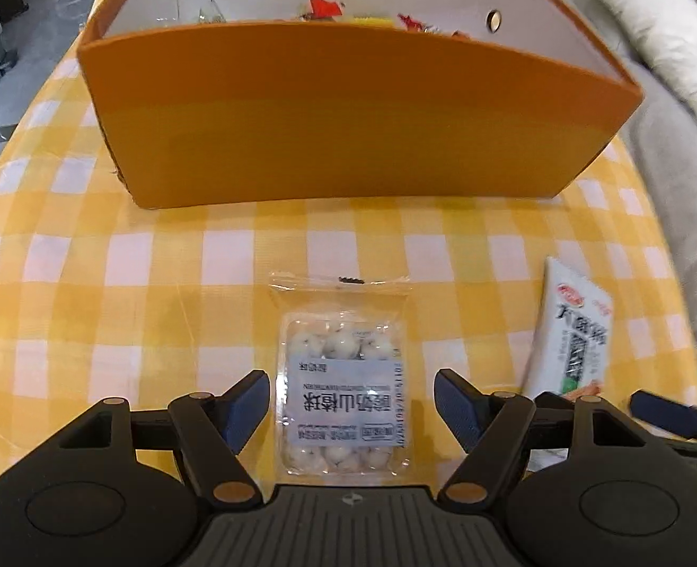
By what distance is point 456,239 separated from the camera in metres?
0.233

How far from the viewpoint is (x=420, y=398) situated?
191 millimetres

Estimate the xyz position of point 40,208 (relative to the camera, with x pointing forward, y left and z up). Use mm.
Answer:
(189, 193, 47)

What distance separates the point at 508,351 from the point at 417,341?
2.18 inches

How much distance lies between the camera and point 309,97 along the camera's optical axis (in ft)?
0.511

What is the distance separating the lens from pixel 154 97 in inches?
5.38

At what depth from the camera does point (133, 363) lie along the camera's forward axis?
171mm

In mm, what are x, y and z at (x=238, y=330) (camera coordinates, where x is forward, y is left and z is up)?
(189, 54, -23)

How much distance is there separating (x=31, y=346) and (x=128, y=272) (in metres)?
0.072

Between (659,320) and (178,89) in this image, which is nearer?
(178,89)

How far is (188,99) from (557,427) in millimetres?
175

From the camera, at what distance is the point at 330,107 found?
16.3 cm

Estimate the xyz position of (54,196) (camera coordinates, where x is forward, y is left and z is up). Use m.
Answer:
(0.195, 0.185, 0.055)

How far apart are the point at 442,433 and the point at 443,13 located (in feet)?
1.185

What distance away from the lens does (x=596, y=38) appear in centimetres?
19.1

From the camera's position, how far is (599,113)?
18.1 cm

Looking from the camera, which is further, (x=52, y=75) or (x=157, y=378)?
(x=52, y=75)

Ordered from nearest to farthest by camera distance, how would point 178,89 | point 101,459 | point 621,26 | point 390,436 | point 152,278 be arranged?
point 101,459, point 178,89, point 390,436, point 152,278, point 621,26

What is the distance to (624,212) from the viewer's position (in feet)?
0.926

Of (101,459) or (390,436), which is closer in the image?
(101,459)

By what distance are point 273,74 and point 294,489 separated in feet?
0.473

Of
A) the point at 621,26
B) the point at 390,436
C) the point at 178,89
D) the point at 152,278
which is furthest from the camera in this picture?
the point at 621,26

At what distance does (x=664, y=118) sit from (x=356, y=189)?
576mm
